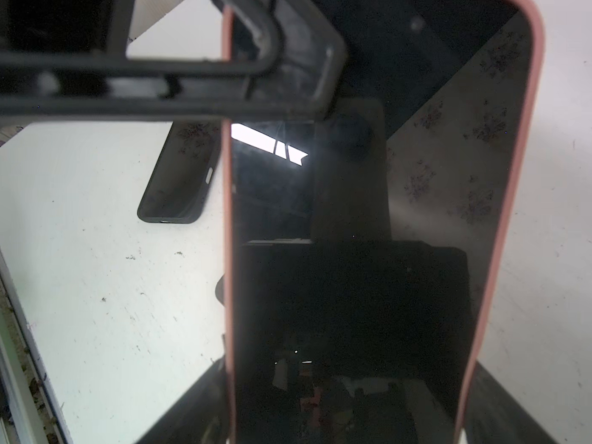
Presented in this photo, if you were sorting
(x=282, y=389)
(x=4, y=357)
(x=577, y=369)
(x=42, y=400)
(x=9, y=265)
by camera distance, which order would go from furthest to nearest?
(x=9, y=265) → (x=4, y=357) → (x=42, y=400) → (x=577, y=369) → (x=282, y=389)

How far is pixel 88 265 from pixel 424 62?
381 mm

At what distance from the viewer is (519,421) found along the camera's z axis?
6.2 centimetres

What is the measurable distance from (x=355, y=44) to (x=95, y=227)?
0.38 meters

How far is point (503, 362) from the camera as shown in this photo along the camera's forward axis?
181 millimetres

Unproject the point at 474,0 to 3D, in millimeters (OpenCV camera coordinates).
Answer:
(40, -47, 57)

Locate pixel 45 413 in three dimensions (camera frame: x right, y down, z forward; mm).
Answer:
(-211, 153, 290)

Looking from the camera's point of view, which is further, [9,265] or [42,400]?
[9,265]

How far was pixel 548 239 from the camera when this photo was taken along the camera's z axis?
0.20 metres

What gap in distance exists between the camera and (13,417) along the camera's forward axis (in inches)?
11.72

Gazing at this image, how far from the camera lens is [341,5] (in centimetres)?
6.2

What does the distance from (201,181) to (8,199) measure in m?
0.29

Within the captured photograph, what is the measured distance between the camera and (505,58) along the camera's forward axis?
6.0cm

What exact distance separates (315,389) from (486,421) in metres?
0.05

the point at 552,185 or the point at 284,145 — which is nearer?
the point at 284,145

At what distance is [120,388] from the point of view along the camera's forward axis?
0.27m

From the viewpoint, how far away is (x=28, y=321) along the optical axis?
0.34 m

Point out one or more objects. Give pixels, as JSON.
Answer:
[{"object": "phone", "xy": [370, 230]}]
